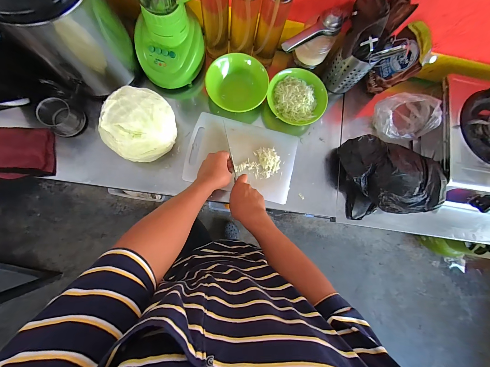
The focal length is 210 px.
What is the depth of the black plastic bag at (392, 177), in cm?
58.0
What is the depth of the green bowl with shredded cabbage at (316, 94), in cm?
60.3
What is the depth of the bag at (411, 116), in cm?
60.0
